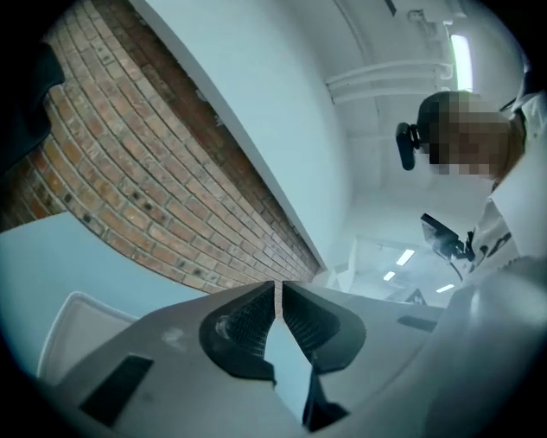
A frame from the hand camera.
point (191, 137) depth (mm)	445
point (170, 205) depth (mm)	439
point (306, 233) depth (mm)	1023
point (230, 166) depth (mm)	604
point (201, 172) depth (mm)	512
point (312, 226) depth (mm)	1049
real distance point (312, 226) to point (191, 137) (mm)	987
